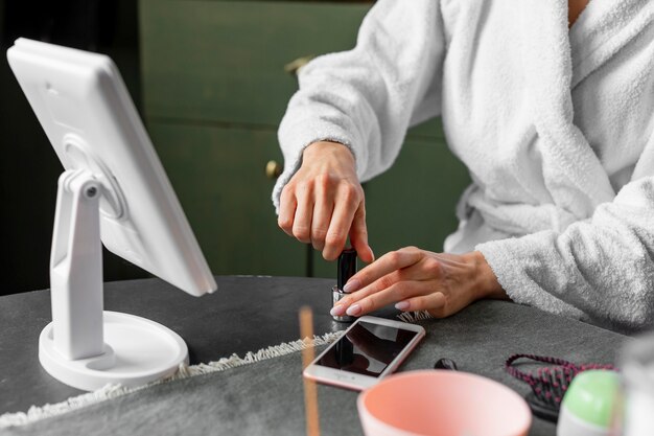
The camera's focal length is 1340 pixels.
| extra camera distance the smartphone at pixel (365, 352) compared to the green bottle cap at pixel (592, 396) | 22 centimeters. |
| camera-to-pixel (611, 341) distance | 134 centimeters. |
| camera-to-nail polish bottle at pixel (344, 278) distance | 141 centimeters. |
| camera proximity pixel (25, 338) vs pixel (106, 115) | Pixel (106, 115). |
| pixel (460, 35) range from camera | 172 centimeters. |
